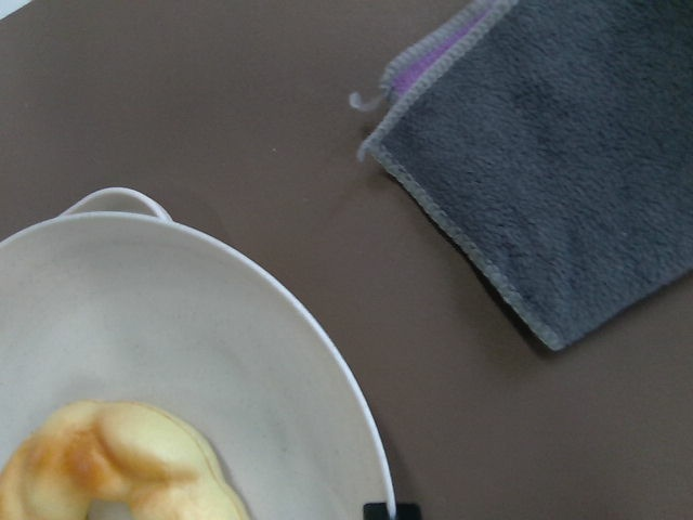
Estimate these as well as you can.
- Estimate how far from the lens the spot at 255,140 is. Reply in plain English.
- Its depth is about 23.2 cm.
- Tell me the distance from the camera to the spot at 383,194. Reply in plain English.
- It's roughly 21.4 cm from the lens.
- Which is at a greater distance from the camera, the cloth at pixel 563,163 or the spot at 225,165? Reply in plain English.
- The farther one is the spot at 225,165.
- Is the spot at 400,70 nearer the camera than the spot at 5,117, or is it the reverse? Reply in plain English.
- The spot at 400,70 is closest.
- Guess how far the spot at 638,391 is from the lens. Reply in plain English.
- 18.4 cm, roughly.
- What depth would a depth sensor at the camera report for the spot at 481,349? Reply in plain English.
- Estimated at 20.0 cm.
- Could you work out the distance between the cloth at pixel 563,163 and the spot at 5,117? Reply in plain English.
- Roughly 28.6 cm in a straight line.
